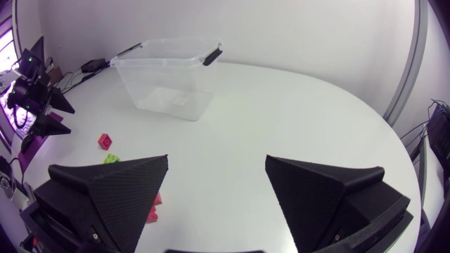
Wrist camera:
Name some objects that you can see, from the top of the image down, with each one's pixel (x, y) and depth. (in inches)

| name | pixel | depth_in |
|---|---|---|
| clear plastic bin | [176, 77] | 12.9 |
| red toy block | [105, 142] | 13.2 |
| green toy block | [110, 158] | 11.9 |
| red toy block | [152, 217] | 8.5 |

